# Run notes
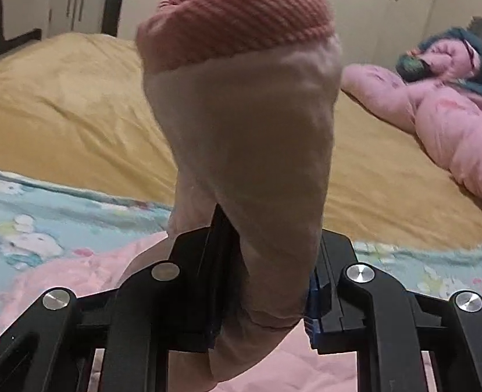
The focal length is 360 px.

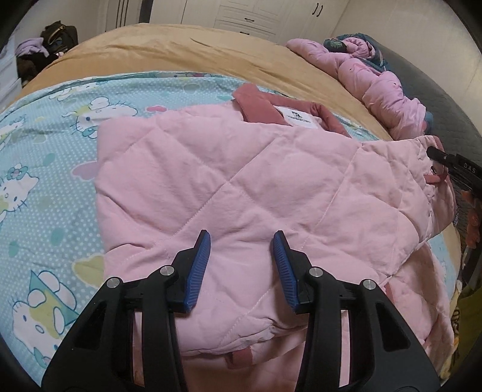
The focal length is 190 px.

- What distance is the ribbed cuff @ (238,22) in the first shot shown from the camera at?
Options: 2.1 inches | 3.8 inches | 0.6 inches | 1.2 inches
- 2.1 inches
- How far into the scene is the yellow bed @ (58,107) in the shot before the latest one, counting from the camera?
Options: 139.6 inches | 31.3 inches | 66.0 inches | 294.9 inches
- 31.3 inches
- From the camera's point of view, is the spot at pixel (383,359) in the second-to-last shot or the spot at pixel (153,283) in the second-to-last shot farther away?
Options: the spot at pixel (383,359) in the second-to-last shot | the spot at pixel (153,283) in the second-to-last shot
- the spot at pixel (153,283) in the second-to-last shot
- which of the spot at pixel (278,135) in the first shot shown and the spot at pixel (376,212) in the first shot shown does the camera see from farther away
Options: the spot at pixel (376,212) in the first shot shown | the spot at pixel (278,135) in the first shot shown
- the spot at pixel (376,212) in the first shot shown
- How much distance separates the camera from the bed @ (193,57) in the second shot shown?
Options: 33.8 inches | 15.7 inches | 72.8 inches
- 15.7 inches
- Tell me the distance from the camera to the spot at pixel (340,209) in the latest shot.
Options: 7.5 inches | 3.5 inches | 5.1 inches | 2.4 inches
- 5.1 inches
